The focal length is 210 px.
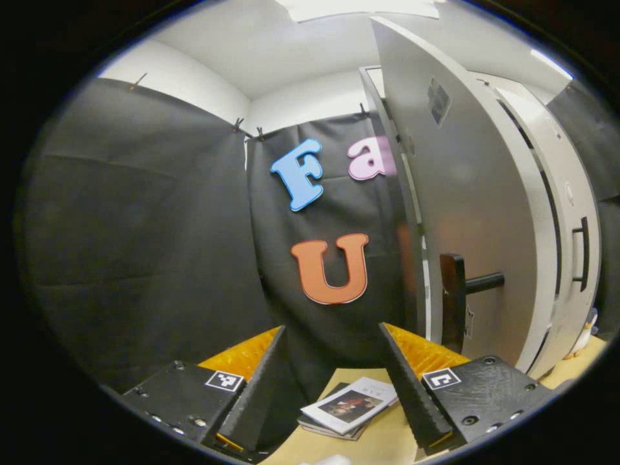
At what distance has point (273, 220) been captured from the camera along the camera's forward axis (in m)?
0.909

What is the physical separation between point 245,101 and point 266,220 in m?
1.403

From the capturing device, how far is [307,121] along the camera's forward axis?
36.54 inches

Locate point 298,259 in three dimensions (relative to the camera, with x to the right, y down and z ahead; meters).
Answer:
(-0.050, 0.133, 0.878)

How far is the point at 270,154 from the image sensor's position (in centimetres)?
95.9

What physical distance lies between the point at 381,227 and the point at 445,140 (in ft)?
2.164

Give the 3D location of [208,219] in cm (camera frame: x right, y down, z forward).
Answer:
(-36.3, -5.1, 67.0)

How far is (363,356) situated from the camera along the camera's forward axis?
2.486ft

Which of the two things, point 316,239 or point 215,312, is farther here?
point 316,239

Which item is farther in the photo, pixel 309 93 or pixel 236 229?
pixel 309 93

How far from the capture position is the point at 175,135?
54.4 centimetres

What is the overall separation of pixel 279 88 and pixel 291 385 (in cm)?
234.4

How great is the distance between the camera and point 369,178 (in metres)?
0.812

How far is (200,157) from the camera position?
65.5 centimetres

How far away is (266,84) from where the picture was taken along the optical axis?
4.292 feet

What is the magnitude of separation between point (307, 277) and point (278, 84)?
1748mm

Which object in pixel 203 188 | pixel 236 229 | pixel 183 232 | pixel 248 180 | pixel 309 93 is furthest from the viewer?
pixel 309 93

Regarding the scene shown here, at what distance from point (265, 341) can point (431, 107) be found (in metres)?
0.279

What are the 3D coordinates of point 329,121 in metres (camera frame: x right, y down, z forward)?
(0.078, -0.628, 0.892)

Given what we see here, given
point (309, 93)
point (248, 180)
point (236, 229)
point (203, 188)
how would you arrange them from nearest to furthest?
point (203, 188)
point (236, 229)
point (248, 180)
point (309, 93)

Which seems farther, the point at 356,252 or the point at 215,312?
the point at 356,252

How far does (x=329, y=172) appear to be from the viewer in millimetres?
868

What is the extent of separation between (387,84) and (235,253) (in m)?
0.758
